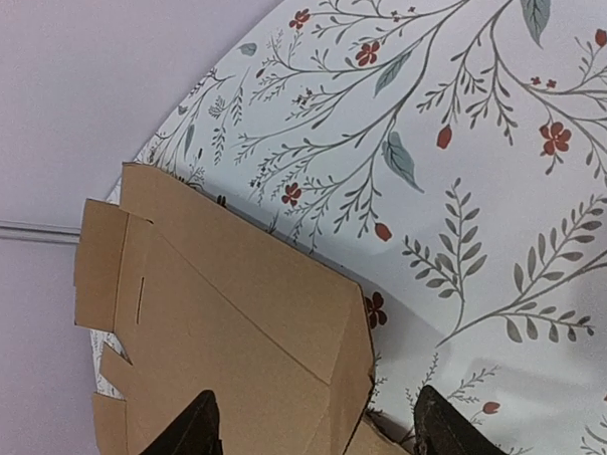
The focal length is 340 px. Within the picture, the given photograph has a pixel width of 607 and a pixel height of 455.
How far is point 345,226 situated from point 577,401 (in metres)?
0.130

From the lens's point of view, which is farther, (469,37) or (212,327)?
(212,327)

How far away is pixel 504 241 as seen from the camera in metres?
0.113

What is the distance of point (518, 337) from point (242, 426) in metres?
0.186

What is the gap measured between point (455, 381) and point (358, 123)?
0.422 ft

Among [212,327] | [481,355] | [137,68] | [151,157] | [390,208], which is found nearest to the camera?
[481,355]

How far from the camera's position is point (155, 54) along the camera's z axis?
0.850ft

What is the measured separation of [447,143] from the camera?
0.435 feet

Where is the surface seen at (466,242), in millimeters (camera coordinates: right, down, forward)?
(64, 6, 124)

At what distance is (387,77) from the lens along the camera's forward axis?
0.512 feet

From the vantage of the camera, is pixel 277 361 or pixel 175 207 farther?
pixel 175 207

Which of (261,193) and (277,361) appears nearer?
(277,361)

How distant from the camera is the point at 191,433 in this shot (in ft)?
0.231

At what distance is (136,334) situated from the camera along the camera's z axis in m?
0.350

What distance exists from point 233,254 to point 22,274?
59.4cm

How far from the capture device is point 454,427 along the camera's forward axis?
0.065 metres

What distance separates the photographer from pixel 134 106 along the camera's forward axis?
0.321 metres

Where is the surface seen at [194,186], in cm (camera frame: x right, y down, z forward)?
(-9.2, -3.5, 27.9)

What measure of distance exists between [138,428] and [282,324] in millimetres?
317

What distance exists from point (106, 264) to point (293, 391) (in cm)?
31.0

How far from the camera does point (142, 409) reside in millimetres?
333

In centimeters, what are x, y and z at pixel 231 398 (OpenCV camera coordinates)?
(-5.1, 12.0, 21.8)

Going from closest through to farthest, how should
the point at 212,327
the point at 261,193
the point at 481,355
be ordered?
the point at 481,355 → the point at 261,193 → the point at 212,327
